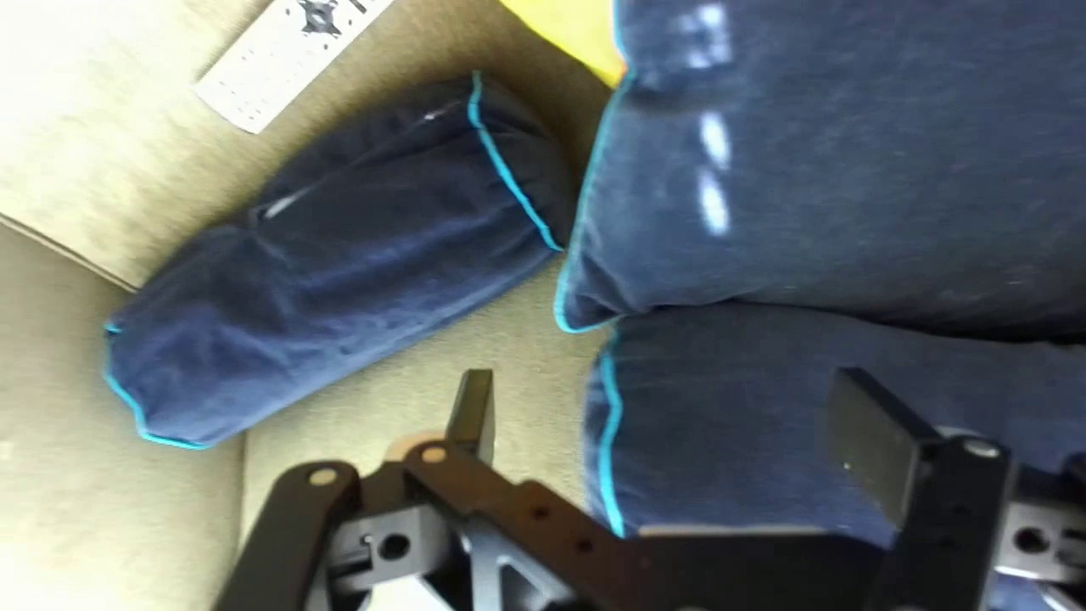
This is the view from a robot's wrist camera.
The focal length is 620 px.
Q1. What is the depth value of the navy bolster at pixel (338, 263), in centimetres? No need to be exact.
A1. 48 cm.

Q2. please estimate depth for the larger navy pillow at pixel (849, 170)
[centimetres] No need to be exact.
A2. 24 cm.

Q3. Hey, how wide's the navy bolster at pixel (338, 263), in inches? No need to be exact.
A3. 7 in.

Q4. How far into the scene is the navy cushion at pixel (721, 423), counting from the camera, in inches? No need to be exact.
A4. 12 in.

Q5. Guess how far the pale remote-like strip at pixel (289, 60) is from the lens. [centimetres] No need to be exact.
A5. 48 cm.

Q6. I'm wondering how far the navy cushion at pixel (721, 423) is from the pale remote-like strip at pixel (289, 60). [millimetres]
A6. 412 mm.

